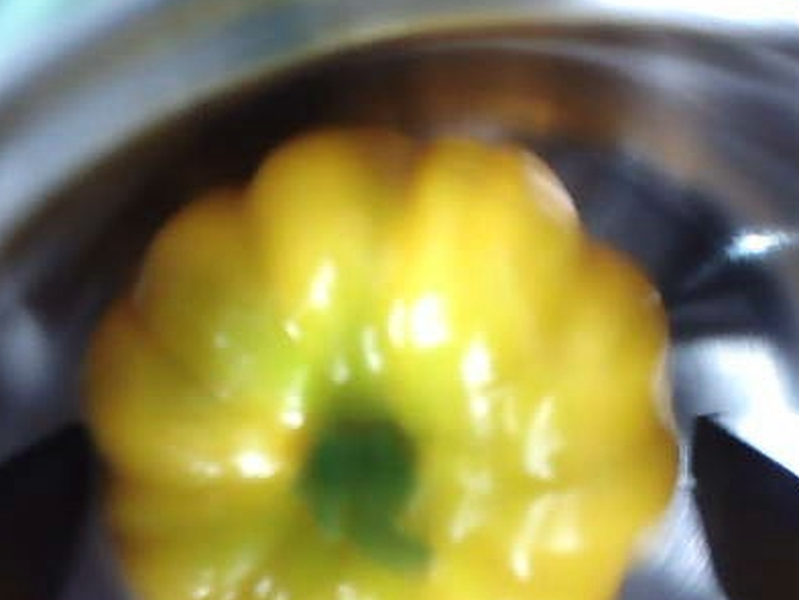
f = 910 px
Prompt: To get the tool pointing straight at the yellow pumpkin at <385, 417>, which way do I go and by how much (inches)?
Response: left 0.1 in and up 0.7 in

